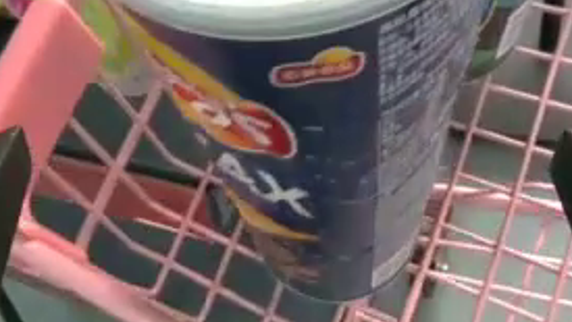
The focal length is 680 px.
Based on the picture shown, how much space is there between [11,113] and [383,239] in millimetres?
114

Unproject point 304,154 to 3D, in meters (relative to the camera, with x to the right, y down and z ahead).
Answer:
(0.003, -0.001, 0.128)

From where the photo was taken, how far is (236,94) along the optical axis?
0.359ft

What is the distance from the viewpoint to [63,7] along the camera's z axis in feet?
0.685

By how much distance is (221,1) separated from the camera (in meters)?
0.082

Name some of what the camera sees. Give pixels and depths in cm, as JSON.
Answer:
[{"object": "blue can", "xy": [333, 113], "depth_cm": 11.0}]

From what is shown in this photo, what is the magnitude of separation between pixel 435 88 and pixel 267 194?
2.04 inches

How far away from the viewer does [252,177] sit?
0.151 m

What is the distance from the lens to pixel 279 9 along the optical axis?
0.268 feet

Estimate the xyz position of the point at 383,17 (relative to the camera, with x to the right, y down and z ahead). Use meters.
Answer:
(0.012, -0.018, 0.086)

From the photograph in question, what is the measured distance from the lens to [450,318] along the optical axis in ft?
2.886

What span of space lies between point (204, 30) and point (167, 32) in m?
0.011

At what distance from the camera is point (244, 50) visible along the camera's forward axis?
92 mm

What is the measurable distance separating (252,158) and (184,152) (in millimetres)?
294

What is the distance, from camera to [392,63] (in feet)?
0.329
